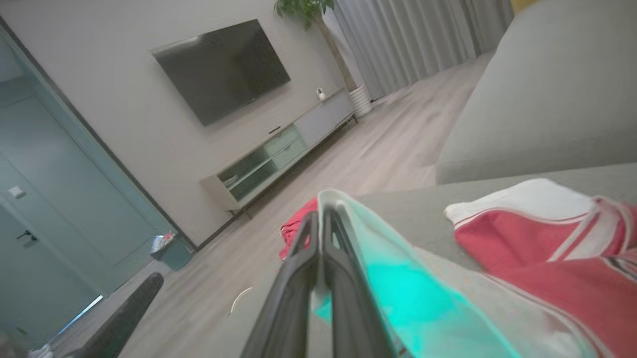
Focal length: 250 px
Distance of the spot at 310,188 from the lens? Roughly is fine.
Roughly 7 feet.

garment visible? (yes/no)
Yes.

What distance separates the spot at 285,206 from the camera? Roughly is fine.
Roughly 7 feet.

